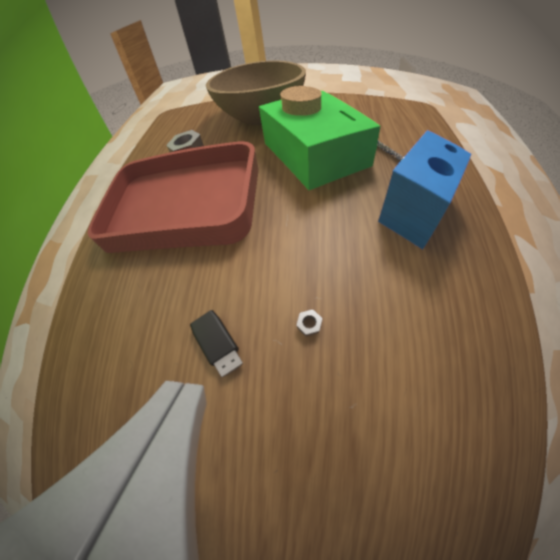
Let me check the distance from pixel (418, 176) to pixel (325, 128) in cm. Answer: 8.0
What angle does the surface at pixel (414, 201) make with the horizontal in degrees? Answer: 90
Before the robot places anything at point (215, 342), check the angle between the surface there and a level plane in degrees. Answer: 0
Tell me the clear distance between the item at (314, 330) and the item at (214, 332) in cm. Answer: 3.5
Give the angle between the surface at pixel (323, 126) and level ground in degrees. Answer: 0
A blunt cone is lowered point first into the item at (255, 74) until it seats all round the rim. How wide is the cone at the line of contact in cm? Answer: 9.9
